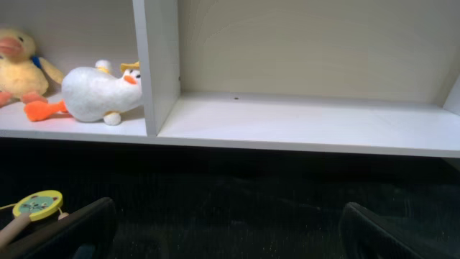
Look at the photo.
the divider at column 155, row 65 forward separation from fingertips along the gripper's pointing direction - 22.7 cm
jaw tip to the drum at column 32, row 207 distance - 30.6 cm
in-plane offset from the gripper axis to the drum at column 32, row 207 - left by 24.0 cm, down by 14.1 cm
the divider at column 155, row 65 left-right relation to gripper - left
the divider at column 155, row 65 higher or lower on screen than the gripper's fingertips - higher
